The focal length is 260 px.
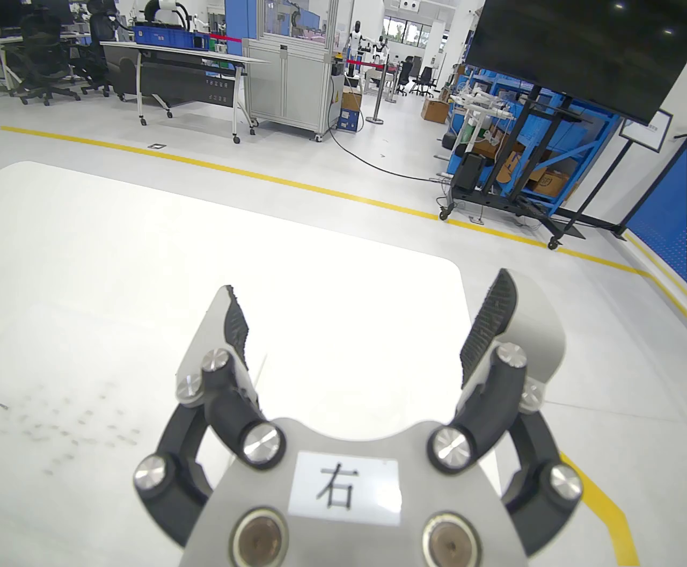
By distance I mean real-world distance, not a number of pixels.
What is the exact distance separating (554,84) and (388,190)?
1.35 m

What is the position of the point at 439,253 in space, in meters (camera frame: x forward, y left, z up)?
(1.782, -0.617, 0.105)

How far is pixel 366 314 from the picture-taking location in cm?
38.0

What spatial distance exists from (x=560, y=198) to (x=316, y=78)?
2786mm

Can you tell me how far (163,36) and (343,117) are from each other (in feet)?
7.26

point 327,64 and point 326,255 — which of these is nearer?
point 326,255

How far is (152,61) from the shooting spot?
235.1 cm

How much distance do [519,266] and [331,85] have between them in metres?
2.77

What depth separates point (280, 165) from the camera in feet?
7.79

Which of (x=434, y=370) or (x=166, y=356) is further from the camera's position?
(x=434, y=370)

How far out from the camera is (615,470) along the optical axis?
0.90 m

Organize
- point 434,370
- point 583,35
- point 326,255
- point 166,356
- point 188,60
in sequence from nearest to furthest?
point 166,356 → point 434,370 → point 326,255 → point 583,35 → point 188,60

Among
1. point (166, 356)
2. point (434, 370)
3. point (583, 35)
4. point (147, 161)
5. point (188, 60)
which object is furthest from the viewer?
point (188, 60)

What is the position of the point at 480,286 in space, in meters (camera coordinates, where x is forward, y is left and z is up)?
(1.593, -0.806, -0.113)

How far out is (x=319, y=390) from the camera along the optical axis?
28.9cm

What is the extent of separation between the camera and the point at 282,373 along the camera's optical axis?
0.29 meters

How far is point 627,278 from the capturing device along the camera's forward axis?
196.6 cm

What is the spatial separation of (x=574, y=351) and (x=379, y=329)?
152.7 cm

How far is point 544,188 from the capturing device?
2.53 meters

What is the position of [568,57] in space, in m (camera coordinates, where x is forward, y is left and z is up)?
(1.525, -1.388, 1.351)

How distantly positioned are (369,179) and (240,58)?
1.68 m

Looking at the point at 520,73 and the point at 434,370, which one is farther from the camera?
the point at 520,73

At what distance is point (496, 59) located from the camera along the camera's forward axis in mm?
1581
